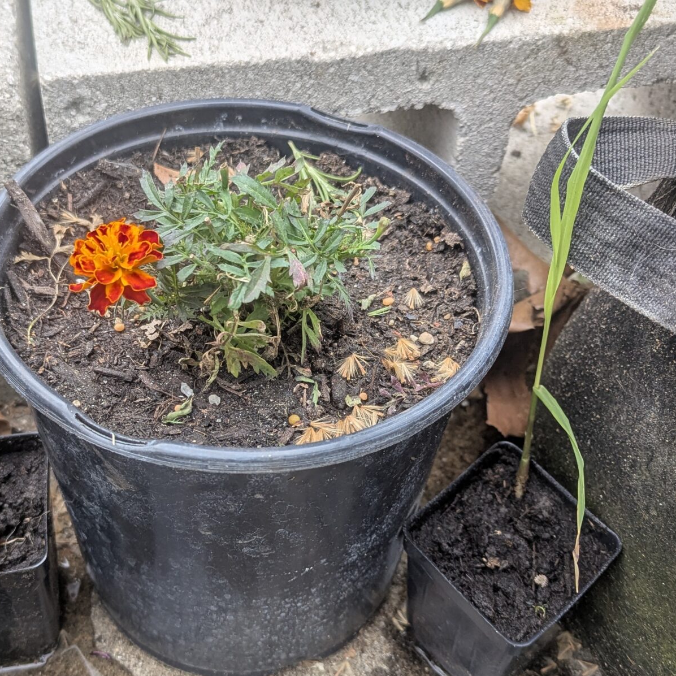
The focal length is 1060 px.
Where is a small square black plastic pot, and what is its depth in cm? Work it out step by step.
Pixel: (458, 613)
Edges: (447, 674), (537, 465)
Size in pixels = sqrt((537 - 447)^2 + (674 - 465)^2) = 228 px
Actual size: about 13.0 cm
Distance = focal length * actual size / size in pixels = 1060 * 13.0 / 228 = 60.4 cm
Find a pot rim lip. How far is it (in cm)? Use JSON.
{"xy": [251, 455], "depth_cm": 44.3}
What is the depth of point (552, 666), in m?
0.649
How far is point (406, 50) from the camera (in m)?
0.627
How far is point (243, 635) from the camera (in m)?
0.595
